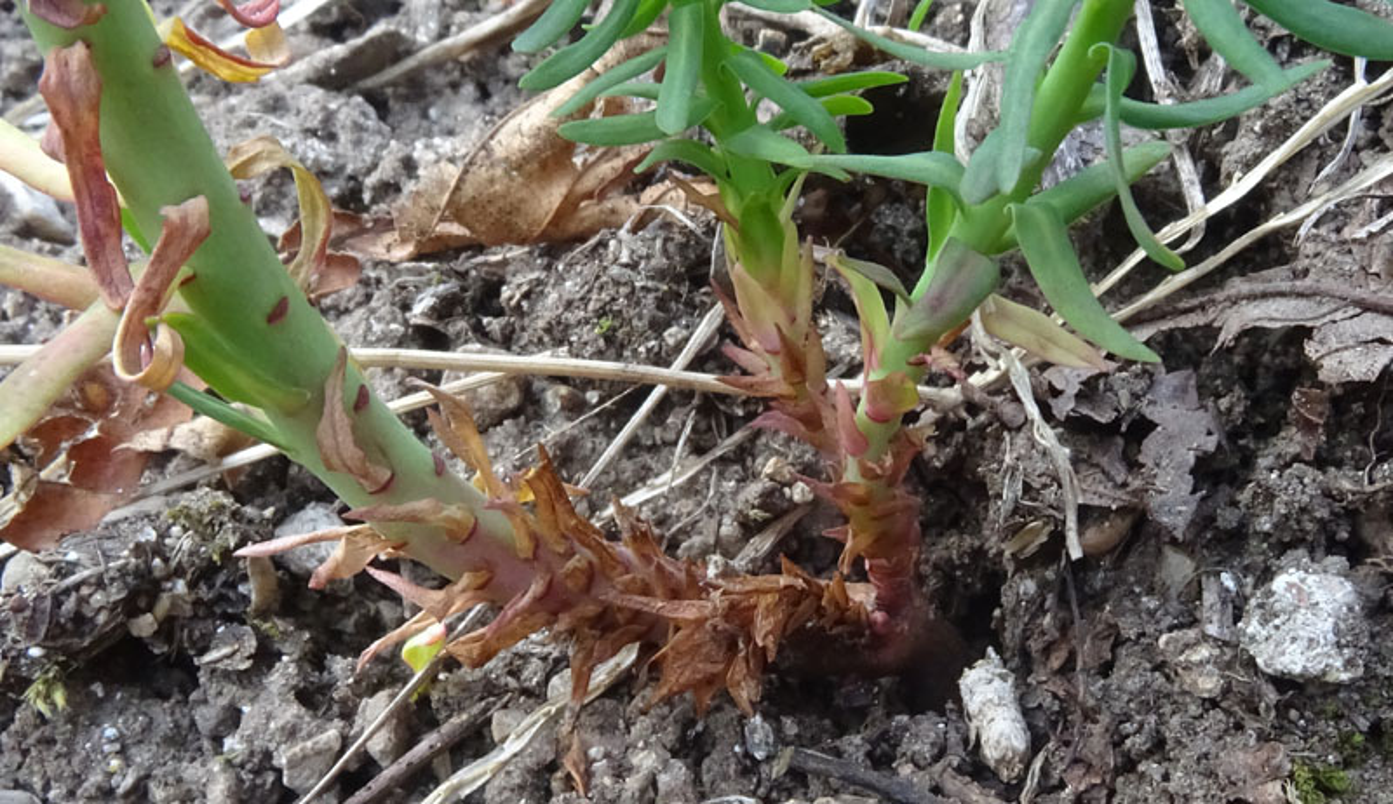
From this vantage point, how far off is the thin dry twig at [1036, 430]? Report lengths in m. 0.142
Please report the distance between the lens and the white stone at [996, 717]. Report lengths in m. 0.137
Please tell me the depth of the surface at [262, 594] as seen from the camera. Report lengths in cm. 15.2
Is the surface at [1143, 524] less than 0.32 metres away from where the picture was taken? yep
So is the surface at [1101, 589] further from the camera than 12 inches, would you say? nope
